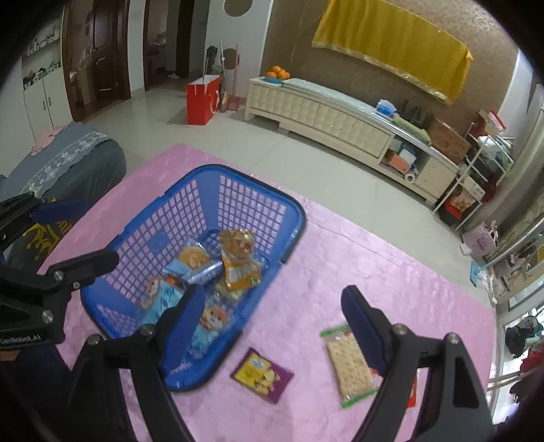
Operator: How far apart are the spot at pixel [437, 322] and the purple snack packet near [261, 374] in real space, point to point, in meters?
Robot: 0.390 metres
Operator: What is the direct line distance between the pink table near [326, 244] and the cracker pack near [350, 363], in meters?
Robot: 0.227 metres
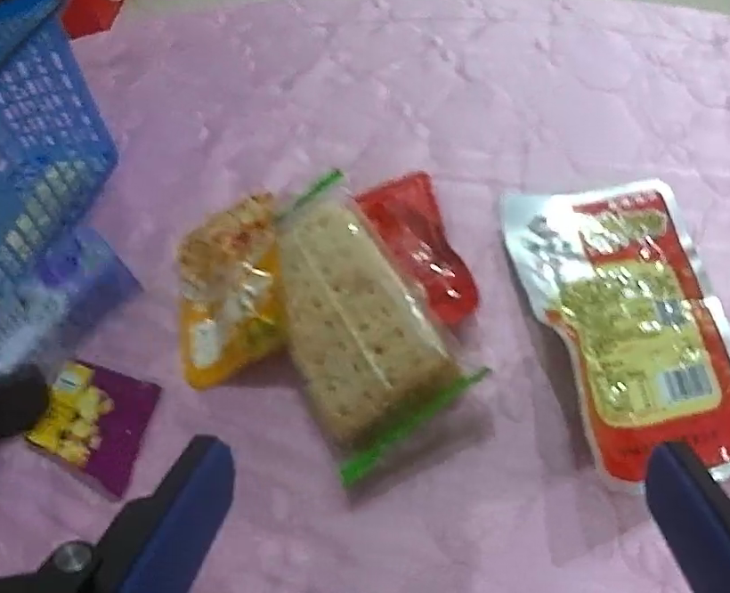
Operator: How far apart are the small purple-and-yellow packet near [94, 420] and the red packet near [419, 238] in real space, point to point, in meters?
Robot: 0.173 metres
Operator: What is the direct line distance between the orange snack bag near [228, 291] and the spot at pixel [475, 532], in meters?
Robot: 0.144 metres
